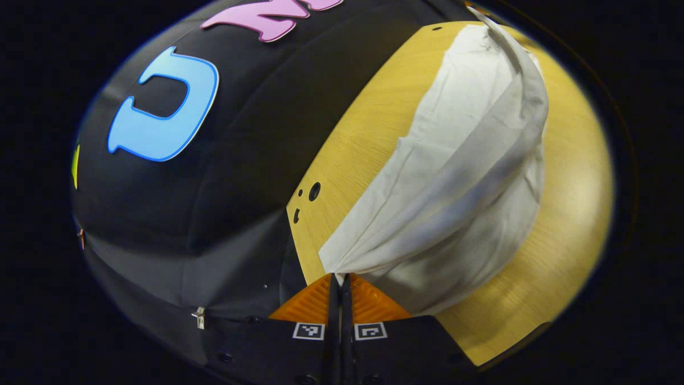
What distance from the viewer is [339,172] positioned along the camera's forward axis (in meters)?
0.406

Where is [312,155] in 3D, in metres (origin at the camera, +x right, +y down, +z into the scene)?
(-0.100, -0.141, 0.598)

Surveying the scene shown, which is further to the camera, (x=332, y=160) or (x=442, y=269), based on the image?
(x=332, y=160)

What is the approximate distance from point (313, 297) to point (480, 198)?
15.7cm

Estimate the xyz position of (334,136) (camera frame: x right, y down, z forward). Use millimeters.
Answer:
(-25, -201, 544)

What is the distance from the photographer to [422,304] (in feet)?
0.413

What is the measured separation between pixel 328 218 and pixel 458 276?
27.4 cm

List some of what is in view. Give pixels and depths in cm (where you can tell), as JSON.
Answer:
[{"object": "black cloth booth wall", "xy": [216, 175], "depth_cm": 45.3}, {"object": "wooden table", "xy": [364, 134], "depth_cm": 39.0}, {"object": "white trousers", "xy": [459, 175]}]

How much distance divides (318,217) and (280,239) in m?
0.354

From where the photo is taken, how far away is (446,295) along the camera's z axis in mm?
116

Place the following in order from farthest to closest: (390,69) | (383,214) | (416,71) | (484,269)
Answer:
(390,69), (416,71), (383,214), (484,269)

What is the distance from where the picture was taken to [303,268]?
35.4cm

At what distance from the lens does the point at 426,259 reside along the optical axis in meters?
0.152

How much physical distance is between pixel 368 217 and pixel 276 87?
0.463m

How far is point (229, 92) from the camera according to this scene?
0.346 m

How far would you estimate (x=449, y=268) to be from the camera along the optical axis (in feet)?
0.419

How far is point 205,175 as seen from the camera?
16.90 inches

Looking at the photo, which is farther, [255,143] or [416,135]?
[255,143]
